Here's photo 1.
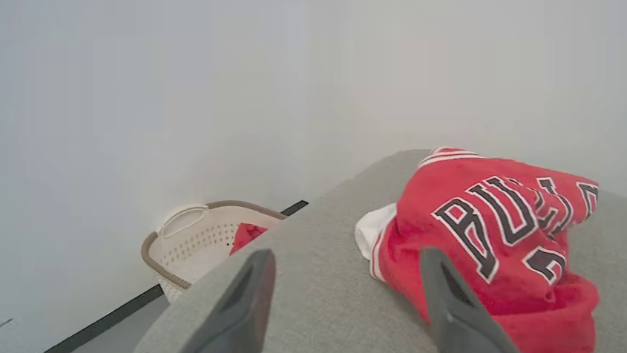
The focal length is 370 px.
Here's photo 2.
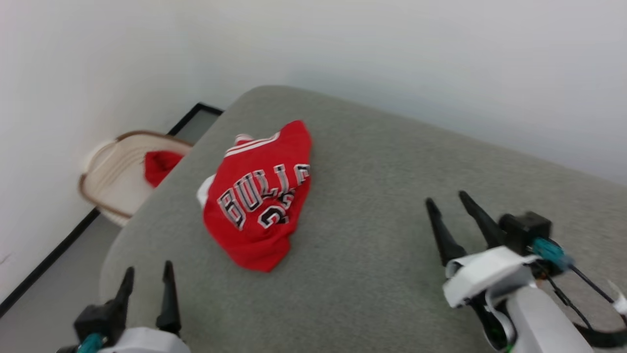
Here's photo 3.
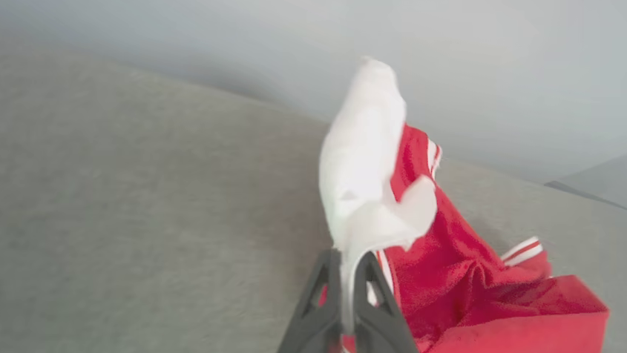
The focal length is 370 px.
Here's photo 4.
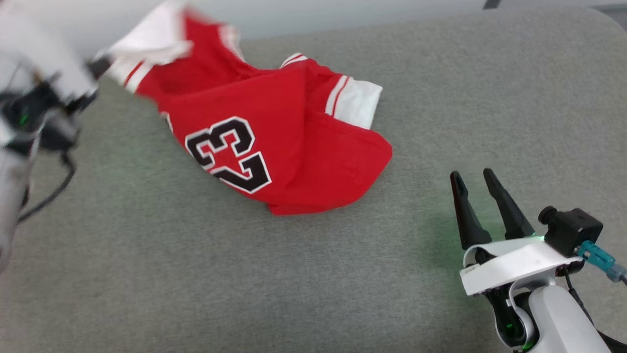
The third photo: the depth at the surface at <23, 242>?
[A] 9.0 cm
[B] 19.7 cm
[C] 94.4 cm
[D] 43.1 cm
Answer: B
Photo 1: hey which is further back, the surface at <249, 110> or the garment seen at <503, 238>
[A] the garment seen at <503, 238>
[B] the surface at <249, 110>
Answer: B
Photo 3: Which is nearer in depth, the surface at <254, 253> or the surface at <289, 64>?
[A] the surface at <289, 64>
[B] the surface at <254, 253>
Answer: B
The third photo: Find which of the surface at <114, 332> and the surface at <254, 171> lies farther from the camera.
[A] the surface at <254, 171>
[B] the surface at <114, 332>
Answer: A
